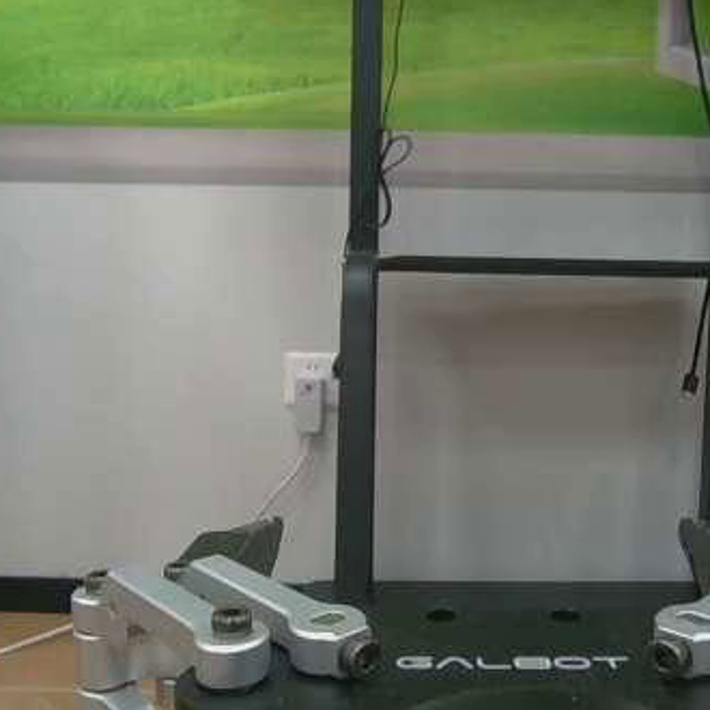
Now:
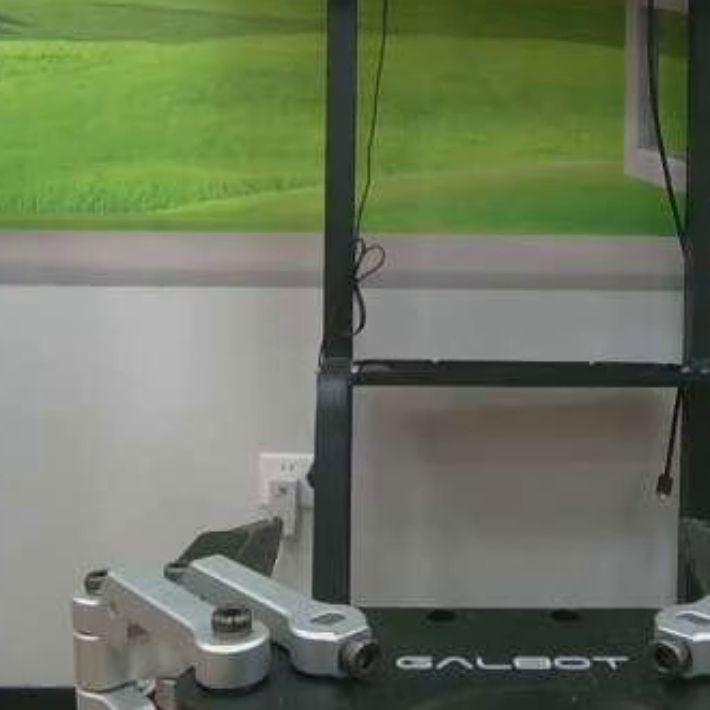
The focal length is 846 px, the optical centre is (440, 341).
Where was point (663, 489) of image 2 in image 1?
[689, 388]
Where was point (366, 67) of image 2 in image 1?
out of view
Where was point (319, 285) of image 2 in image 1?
[345, 181]
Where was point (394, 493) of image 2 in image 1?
[419, 394]
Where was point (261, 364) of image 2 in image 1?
[287, 263]
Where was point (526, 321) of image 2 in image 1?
[552, 223]
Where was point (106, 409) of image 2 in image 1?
[134, 307]
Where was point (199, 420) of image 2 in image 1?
[225, 319]
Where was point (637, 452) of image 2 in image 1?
[664, 352]
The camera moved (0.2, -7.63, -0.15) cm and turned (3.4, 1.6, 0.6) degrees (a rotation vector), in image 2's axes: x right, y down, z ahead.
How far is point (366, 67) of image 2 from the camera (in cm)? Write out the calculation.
Match in image 1: out of view, so can't triangulate
Estimated depth ≈ 127.9 cm
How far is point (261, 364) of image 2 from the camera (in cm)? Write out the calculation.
Match in image 1: (287, 263)
Lens distortion: small
With the camera's turn undone = (287, 263) rotated by (-3.4, -1.6, -0.6) degrees = (263, 315)
Parallax in y = 315 - 364 = -49 px
Pixels from centre = 315 - 341 = -26 px
Depth = (focal length * move down - pixels from centre * move ahead) / parallax = (846 * (-7.63) - (-26) * (-0.15)) / (-49) = (-6454.98 - 3.9) / (-49) = -6458.88 / (-49) = 131.8 cm
